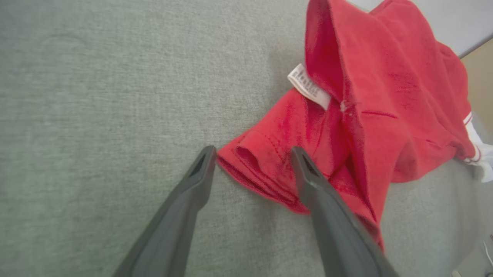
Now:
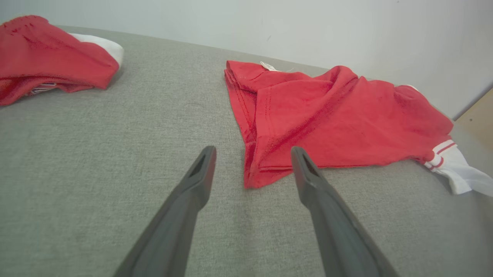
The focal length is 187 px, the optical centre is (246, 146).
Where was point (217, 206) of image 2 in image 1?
[98, 269]
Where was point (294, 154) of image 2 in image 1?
on the gripper
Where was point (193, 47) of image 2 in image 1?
out of view
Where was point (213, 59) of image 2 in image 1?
out of view
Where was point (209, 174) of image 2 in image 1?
on the gripper
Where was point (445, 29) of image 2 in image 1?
out of view
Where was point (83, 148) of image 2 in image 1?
out of view
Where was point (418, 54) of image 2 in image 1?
out of view
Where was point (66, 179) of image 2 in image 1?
out of view
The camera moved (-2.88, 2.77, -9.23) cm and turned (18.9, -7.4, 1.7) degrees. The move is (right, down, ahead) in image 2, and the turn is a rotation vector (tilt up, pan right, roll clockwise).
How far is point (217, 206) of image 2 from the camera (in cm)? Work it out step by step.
In image 1: (98, 269)
Lens distortion: too large to triangulate
Estimated depth ≈ 15.4 cm
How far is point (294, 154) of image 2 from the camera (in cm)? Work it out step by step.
In image 1: it moves with the camera, so can't triangulate
Estimated depth ≈ 10.4 cm
